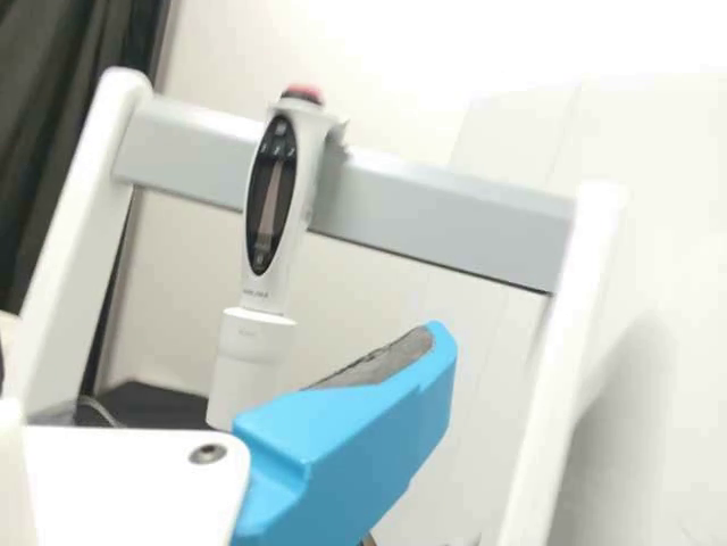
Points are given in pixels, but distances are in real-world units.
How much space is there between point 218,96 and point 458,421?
1009mm

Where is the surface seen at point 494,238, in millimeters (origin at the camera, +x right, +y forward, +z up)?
(65, 255, 18)

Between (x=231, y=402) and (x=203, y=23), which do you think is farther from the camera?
(x=203, y=23)

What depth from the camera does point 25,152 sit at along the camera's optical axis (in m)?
1.155

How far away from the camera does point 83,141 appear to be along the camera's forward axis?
283mm

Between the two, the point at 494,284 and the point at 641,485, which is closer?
the point at 641,485

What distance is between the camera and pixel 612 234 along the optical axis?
0.803 feet

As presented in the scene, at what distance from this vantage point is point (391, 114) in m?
1.080

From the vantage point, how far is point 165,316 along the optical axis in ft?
4.127

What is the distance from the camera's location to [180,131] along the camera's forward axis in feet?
0.932

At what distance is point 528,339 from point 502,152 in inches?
6.66

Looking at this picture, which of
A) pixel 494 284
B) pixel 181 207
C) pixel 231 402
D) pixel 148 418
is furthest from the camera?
pixel 181 207

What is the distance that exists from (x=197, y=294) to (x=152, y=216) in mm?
219

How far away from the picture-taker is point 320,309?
1.109 m

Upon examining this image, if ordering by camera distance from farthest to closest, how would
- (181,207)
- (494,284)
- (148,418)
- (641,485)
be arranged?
(181,207), (148,418), (494,284), (641,485)

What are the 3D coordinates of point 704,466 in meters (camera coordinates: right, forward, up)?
(0.164, 0.244, -0.095)

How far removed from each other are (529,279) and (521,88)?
0.243m

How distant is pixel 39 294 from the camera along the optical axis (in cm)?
26.9

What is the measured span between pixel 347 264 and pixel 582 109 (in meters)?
0.767

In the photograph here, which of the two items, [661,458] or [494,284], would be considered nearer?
[661,458]

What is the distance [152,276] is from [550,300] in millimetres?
1177

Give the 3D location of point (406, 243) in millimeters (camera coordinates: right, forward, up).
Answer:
(20, 261, 15)

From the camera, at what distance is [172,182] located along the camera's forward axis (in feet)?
0.925
